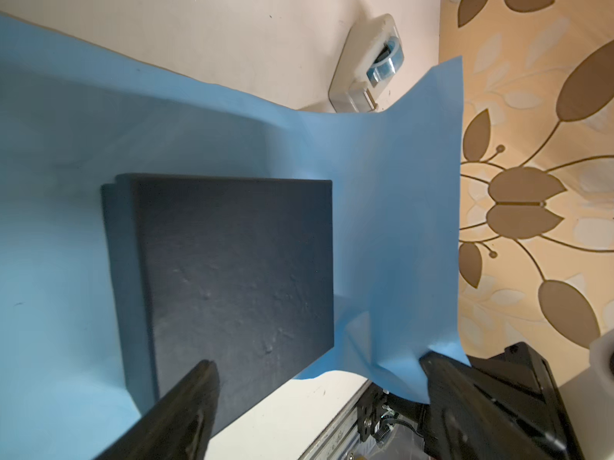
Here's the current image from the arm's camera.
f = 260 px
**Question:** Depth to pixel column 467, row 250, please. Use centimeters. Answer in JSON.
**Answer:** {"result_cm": 62.9}

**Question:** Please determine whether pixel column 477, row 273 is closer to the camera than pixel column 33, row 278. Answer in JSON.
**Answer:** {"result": false}

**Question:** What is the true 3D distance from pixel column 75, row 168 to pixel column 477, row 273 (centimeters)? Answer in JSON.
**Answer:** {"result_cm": 74.6}

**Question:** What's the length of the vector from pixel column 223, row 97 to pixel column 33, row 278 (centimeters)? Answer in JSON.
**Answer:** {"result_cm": 15.9}

